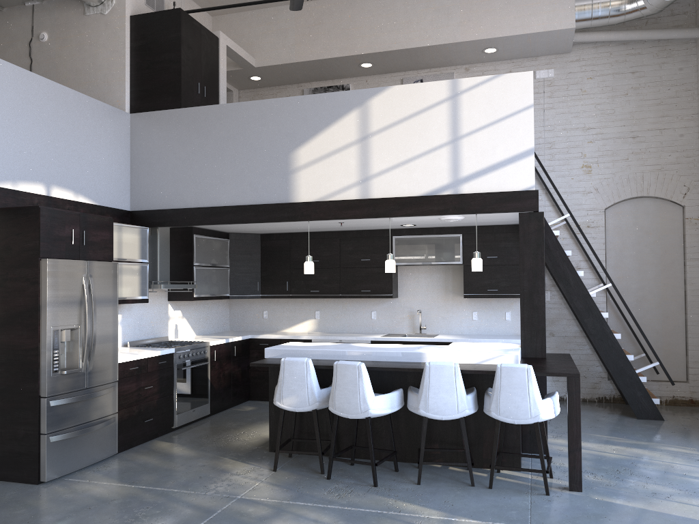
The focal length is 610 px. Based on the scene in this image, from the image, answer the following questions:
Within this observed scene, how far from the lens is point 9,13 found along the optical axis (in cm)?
732

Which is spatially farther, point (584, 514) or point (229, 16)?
point (229, 16)

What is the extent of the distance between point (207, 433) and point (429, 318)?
10.8ft

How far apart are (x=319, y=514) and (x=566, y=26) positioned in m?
6.26

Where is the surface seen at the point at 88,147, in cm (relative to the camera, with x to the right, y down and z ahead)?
(-266, -127, 617)

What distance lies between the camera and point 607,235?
7928 mm

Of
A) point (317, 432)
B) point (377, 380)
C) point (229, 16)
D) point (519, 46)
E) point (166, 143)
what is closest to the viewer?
point (317, 432)

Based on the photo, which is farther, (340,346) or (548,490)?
(340,346)

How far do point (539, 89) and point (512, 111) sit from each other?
2.92m

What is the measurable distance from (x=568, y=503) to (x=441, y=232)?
413 cm

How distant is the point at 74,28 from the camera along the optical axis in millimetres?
7041

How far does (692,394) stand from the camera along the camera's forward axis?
24.7 ft

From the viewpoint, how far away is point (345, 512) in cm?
409

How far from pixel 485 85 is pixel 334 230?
3163 millimetres

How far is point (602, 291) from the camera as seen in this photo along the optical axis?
7868 mm

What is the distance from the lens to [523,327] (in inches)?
217

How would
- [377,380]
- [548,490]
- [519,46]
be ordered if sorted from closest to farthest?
[548,490] → [377,380] → [519,46]

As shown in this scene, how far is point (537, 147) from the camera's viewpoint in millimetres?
8143

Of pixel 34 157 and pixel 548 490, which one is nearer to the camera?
pixel 548 490

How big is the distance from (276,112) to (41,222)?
2.58 m

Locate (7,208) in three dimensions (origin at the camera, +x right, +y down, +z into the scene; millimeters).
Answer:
(-2752, -506, 4866)

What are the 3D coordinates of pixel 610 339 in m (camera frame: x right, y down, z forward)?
(3.00, 0.78, 6.94)

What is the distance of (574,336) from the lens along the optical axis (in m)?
7.96
